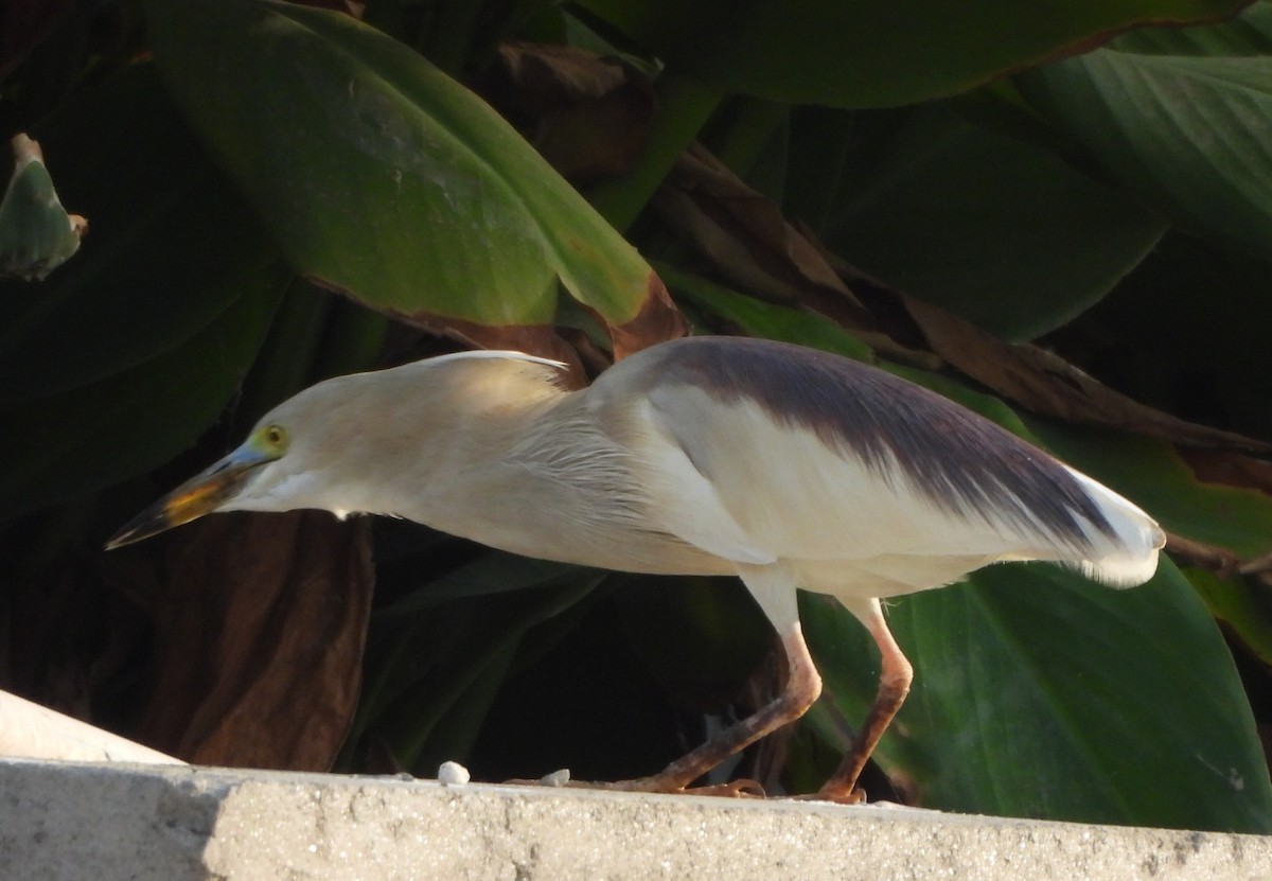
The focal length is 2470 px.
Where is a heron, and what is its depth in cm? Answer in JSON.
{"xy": [688, 489], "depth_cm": 86.7}
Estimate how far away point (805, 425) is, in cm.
88.0
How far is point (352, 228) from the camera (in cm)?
90.3
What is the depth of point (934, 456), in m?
0.875
